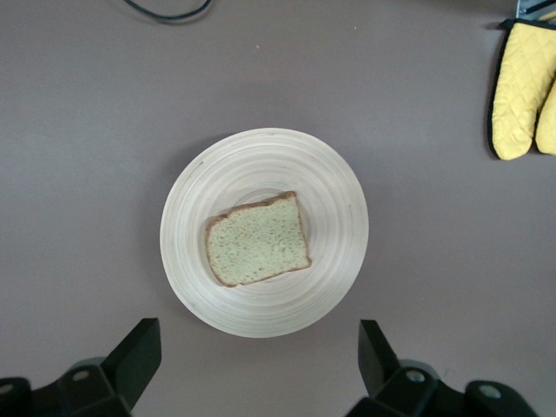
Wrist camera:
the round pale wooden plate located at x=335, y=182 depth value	505 mm
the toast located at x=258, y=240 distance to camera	484 mm
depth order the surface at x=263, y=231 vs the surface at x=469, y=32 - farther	the surface at x=469, y=32
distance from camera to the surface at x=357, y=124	532 mm
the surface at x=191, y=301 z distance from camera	461 mm
